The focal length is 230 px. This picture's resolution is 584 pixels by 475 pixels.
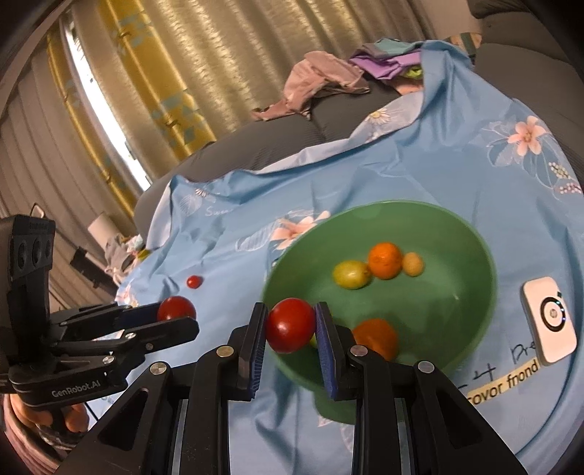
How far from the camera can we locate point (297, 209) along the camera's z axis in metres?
0.46

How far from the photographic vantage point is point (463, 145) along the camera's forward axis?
379 millimetres

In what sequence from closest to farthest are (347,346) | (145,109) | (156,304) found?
1. (347,346)
2. (156,304)
3. (145,109)

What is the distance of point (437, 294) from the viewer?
0.19m

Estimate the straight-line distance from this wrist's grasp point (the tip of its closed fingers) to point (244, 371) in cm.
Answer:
6.2

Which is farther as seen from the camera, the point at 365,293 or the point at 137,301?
the point at 137,301

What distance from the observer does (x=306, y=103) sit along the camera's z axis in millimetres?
558

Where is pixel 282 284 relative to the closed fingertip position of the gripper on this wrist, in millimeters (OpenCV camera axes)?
(-10, -2, 102)

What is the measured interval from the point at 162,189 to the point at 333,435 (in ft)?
2.69

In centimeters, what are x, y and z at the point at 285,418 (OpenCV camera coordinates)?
(-0.4, 15.4, 16.6)

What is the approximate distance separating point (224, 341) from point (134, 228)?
4.401 ft

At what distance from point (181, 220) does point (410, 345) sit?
672mm

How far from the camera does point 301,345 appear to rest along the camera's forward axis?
107 millimetres

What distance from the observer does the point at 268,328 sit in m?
0.11

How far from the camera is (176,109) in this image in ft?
2.76

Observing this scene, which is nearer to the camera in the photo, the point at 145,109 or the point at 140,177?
the point at 145,109

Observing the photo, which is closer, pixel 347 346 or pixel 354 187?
pixel 347 346

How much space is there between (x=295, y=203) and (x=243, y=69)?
0.83m

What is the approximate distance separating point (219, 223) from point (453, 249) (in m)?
0.54

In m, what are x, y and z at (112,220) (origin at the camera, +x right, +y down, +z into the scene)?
(-1.153, -0.199, 1.108)

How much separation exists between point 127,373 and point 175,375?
4.7cm

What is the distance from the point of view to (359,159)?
508mm

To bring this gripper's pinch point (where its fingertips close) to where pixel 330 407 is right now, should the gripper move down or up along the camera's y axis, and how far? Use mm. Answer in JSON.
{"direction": "down", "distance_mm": 55}

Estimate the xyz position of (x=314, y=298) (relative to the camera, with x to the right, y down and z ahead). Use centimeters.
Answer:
(2.8, 5.6, 26.0)

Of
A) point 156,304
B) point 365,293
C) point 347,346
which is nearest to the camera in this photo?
point 347,346

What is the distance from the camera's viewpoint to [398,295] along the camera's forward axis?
0.730 feet

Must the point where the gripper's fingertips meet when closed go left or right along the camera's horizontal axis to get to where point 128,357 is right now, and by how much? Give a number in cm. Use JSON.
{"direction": "left", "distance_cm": 8.8}
